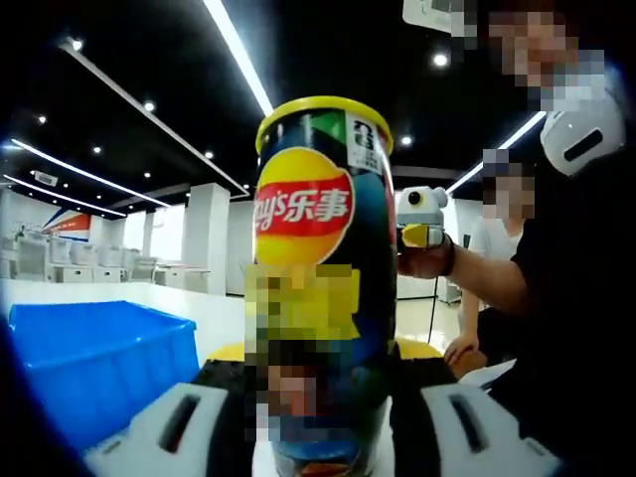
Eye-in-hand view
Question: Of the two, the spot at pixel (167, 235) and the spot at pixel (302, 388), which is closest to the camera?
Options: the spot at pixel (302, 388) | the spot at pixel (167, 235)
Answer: the spot at pixel (302, 388)

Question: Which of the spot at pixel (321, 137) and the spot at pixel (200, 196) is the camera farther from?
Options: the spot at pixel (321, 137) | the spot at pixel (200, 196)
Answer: the spot at pixel (200, 196)

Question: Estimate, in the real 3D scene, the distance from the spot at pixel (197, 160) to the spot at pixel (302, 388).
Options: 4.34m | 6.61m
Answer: 4.34m

